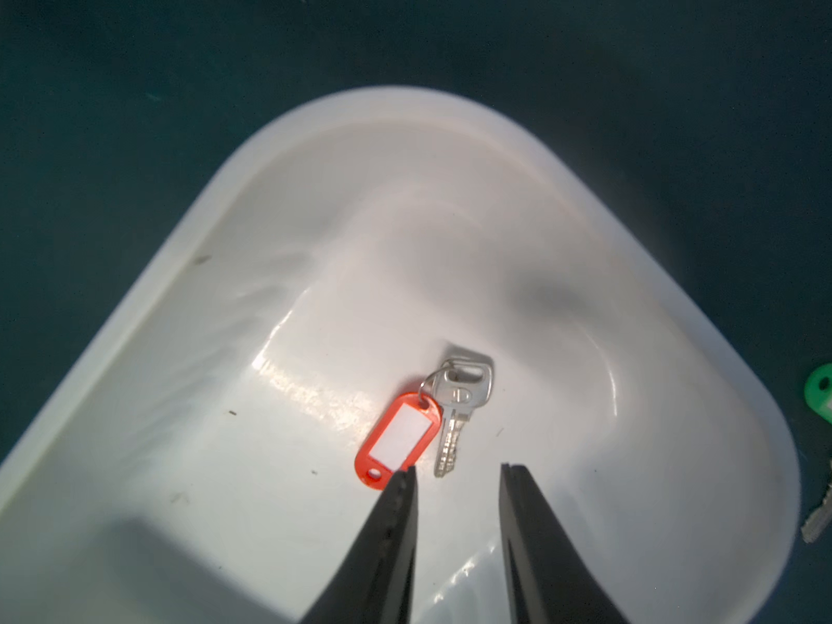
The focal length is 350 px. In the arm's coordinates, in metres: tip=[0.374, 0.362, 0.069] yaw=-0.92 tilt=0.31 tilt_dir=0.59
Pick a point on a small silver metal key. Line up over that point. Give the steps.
Small silver metal key: at (459, 402)
Where the gripper would land: (450, 413)
Error right in the picture ~ 0.004 m
Error up in the picture ~ 0.004 m
Picture right, in the arm's axes = (cos(yaw), sin(yaw)) = (cos(-0.92), sin(-0.92)) = (0.606, -0.796)
Picture up, in the arm's axes = (-sin(yaw), cos(yaw)) = (0.796, 0.606)
Move = error right * picture right + error up * picture up = 0.004 * (0.606, -0.796) + 0.004 * (0.796, 0.606) = (0.006, -0.001) m
Goal = tip + move = (0.374, 0.362) + (0.006, -0.001) = (0.380, 0.361) m
Distance to move = sqrt(0.006**2 + (-0.001)**2) = 0.006 m
Lined up to begin with (within 0.02 m)? 0.006 < 0.02, so yes
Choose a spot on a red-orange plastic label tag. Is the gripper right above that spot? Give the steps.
Red-orange plastic label tag: at (398, 438)
Where the gripper would land: (450, 413)
Error right in the picture ~ -0.021 m
Error up in the picture ~ -0.010 m
Picture right, in the arm's axes = (cos(yaw), sin(yaw)) = (cos(-0.92), sin(-0.92)) = (0.606, -0.796)
Picture up, in the arm's axes = (-sin(yaw), cos(yaw)) = (0.796, 0.606)
Move = error right * picture right + error up * picture up = -0.021 * (0.606, -0.796) + (-0.010) * (0.796, 0.606) = (-0.021, 0.011) m
Goal = tip + move = (0.374, 0.362) + (-0.021, 0.011) = (0.353, 0.373) m
Distance to move = sqrt((-0.021)**2 + 0.011**2) = 0.024 m
Lined up (within 0.02 m)? 0.024 >= 0.02, so no
